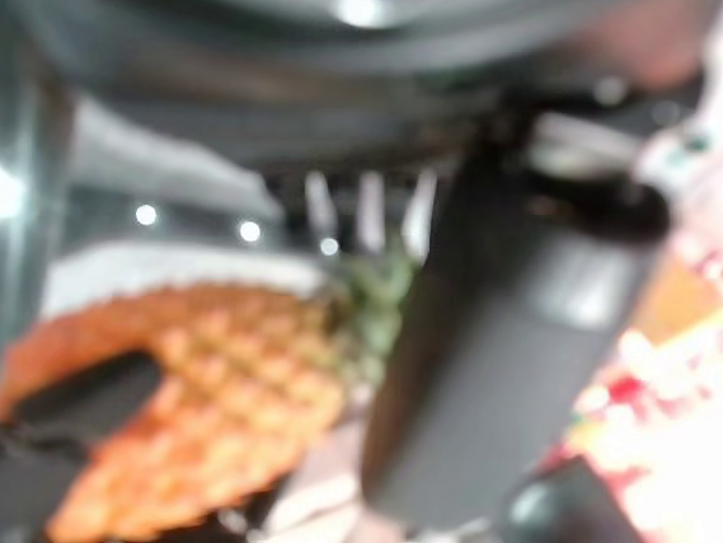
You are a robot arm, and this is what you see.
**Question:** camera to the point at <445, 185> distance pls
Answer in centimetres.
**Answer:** Approximately 7 cm.

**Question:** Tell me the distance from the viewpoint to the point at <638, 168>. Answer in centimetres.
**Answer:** Approximately 4 cm.

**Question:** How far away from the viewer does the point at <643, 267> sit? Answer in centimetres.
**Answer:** Approximately 4 cm.

